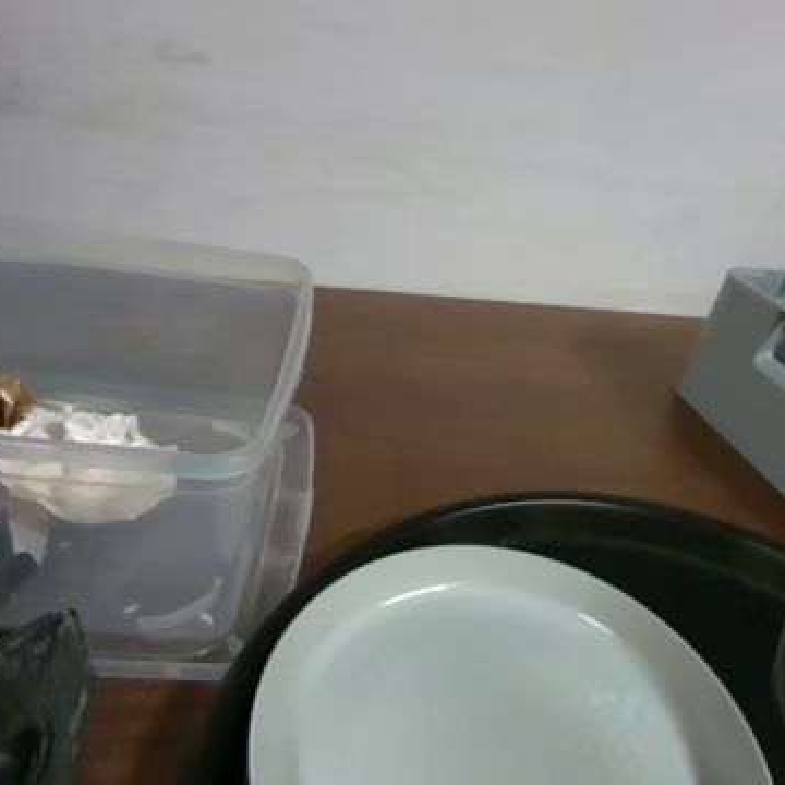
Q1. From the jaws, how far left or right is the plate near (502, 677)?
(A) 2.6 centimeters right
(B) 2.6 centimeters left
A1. A

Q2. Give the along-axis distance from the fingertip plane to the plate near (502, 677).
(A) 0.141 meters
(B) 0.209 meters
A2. A

